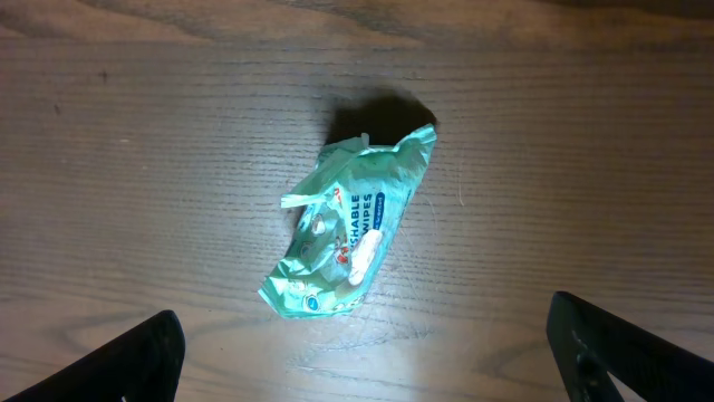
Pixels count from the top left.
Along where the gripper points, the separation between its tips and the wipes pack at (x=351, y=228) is 3 inches.
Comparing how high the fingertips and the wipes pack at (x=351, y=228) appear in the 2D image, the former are lower.
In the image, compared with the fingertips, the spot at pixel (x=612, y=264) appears higher.
